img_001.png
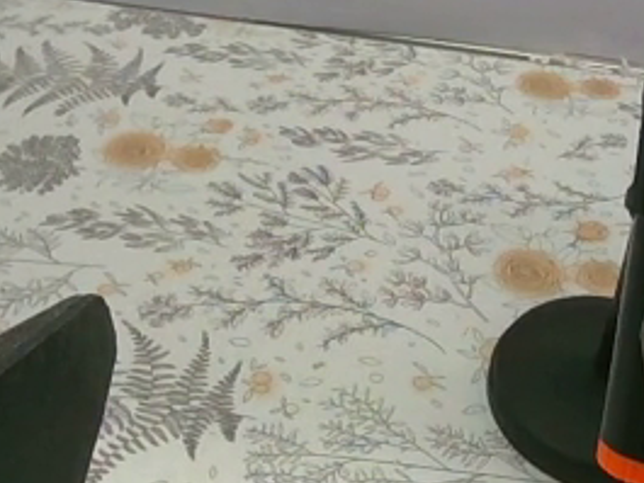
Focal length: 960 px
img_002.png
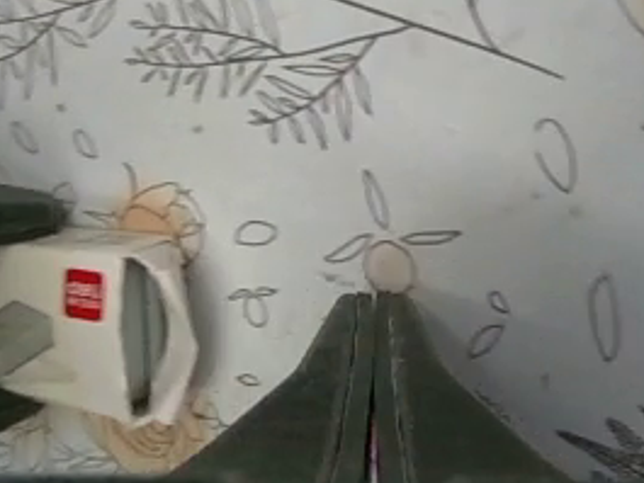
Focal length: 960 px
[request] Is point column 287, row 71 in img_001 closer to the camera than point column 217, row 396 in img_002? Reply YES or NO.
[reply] NO
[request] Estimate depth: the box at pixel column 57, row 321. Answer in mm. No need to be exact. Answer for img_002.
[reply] Approx. 167 millimeters
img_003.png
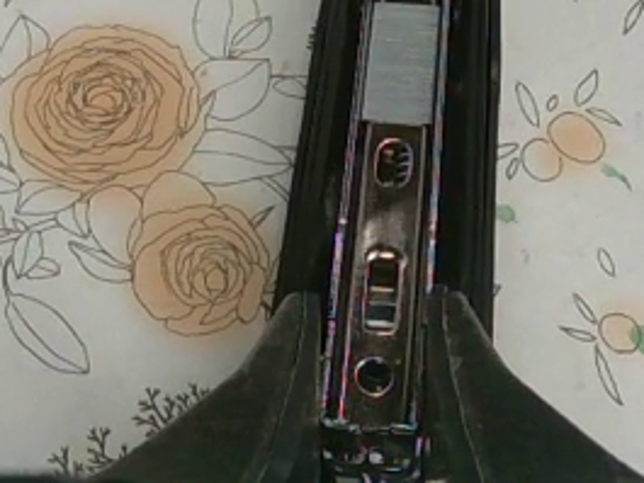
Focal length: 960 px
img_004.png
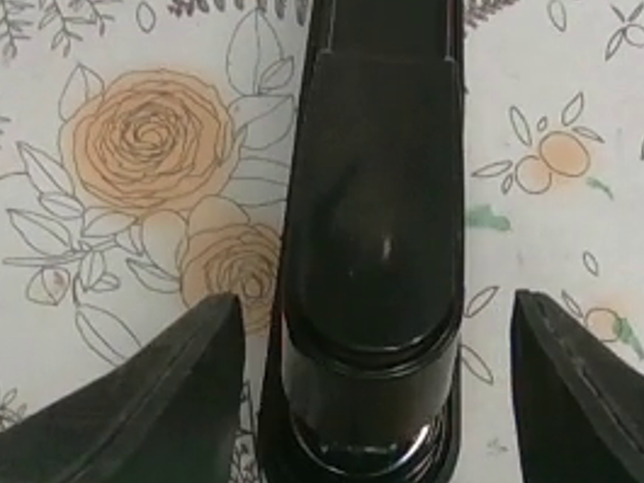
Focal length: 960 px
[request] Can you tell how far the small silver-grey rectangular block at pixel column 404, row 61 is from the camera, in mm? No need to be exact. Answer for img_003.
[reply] Approx. 167 millimeters
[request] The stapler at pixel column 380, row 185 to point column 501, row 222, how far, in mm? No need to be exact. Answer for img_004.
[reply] Approx. 79 millimeters
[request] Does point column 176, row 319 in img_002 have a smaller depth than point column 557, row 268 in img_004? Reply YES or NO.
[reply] YES
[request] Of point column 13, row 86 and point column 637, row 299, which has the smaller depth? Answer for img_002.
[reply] Point column 637, row 299
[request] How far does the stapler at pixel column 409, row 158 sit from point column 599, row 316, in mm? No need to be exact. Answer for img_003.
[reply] Approx. 54 millimeters
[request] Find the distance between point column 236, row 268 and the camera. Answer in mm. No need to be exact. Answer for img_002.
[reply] Approx. 168 millimeters
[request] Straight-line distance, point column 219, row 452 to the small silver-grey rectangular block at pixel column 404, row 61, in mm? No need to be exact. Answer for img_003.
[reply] Approx. 98 millimeters
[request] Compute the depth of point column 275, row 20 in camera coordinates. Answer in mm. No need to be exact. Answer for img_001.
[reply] Approx. 779 millimeters
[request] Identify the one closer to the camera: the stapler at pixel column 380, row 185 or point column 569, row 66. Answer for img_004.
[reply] The stapler at pixel column 380, row 185
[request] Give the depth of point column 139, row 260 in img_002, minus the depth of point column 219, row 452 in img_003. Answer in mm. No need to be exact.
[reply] 78 millimeters
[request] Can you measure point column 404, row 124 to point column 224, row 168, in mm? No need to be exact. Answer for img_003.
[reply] Approx. 45 millimeters
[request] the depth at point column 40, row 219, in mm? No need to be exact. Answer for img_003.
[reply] Approx. 187 millimeters
